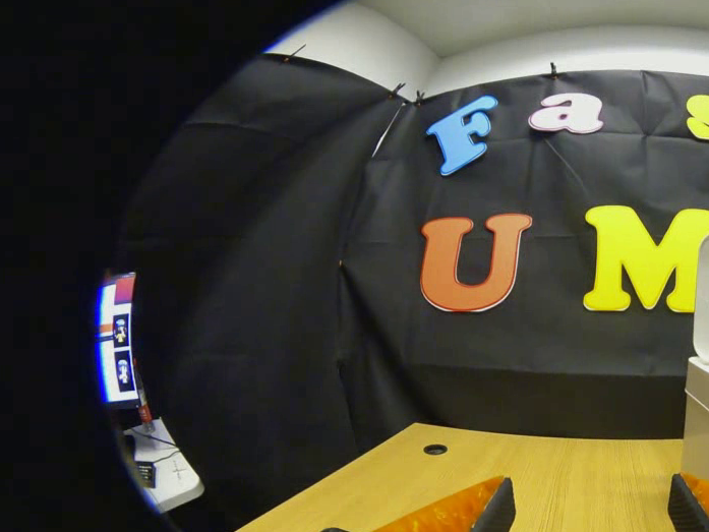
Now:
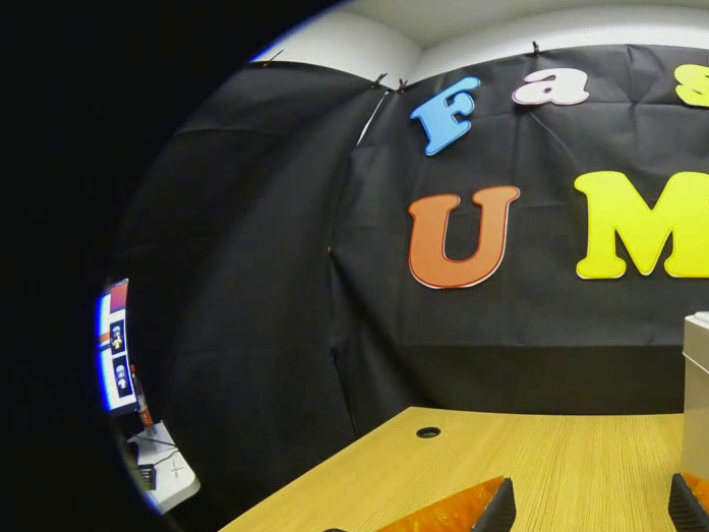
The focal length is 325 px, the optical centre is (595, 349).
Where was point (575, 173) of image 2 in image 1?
[586, 205]
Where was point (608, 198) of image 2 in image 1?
[617, 233]
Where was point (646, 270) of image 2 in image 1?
[649, 304]
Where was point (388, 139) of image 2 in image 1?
[403, 154]
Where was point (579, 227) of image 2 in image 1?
[587, 259]
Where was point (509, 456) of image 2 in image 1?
[515, 474]
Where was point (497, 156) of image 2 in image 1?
[512, 182]
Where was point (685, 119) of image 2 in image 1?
[693, 153]
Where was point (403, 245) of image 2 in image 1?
[415, 265]
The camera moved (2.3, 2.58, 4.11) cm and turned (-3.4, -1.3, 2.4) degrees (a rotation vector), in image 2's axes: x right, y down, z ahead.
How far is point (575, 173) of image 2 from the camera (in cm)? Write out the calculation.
In image 1: (586, 205)
Lens distortion: too large to triangulate
Depth by eye ≈ 63.2 cm
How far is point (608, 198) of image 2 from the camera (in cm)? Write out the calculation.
In image 1: (617, 233)
Lens distortion: too large to triangulate
Depth by eye ≈ 63.6 cm
